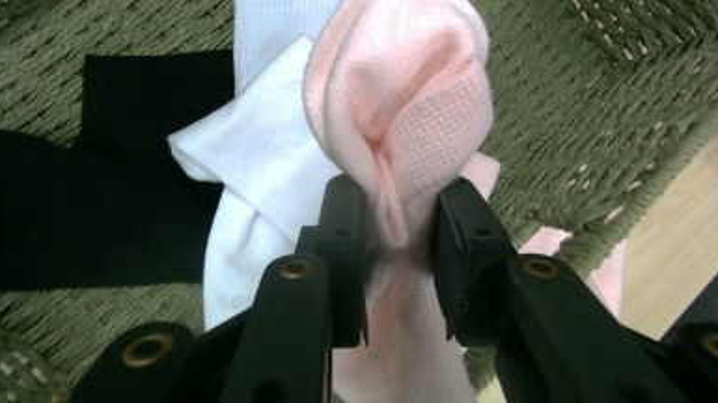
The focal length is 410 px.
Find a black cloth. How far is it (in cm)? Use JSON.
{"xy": [86, 217], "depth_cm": 19.3}
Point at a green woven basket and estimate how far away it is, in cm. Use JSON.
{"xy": [620, 68], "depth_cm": 26.6}
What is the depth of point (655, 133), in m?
0.17
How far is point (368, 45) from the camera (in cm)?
7.9
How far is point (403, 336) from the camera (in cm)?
9.3
